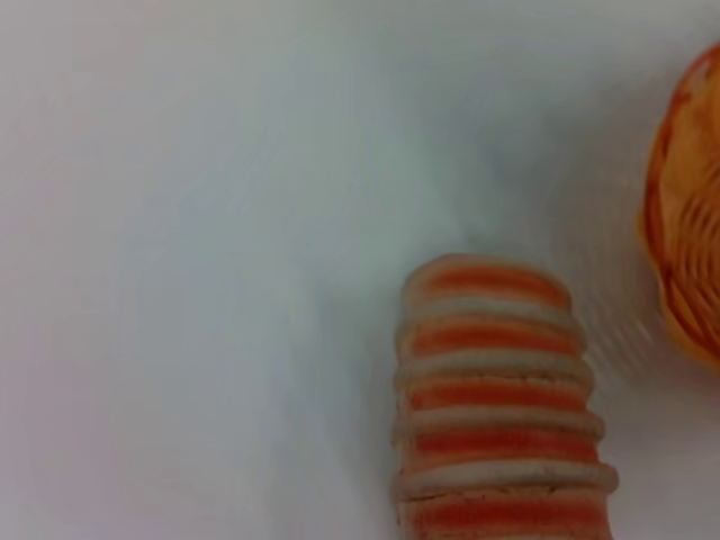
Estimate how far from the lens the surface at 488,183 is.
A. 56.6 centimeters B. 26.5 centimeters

B.

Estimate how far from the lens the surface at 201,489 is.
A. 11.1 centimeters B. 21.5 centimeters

B.

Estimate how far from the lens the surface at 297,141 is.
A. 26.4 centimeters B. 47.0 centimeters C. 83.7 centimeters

A.

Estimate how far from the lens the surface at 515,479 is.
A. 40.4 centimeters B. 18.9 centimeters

B.

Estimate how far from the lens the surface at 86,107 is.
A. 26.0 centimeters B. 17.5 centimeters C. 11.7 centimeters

A.

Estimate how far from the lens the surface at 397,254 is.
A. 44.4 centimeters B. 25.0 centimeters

B.

